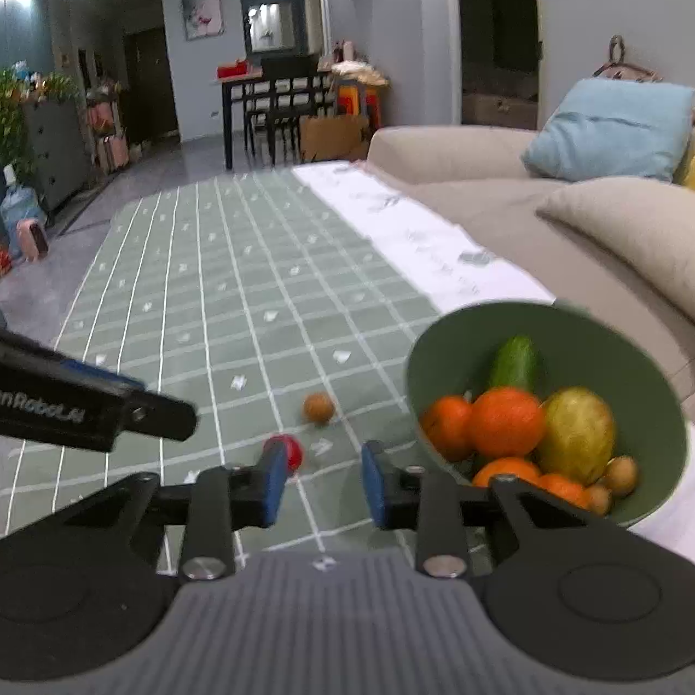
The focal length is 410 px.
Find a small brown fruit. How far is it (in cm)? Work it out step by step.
Position in the image: (318, 406)
Endpoints: (301, 409), (335, 409)
Span in pixels = 335 - 301 = 34 px
True span ~ 2.5 cm
Depth = focal length * true span / span in pixels = 410 * 2.5 / 34 = 30.1 cm
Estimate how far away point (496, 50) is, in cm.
333.3
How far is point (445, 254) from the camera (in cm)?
53.2
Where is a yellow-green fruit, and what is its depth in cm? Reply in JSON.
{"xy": [577, 433], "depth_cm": 21.3}
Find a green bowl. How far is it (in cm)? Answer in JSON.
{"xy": [660, 388], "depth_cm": 20.9}
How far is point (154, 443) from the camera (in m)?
0.301
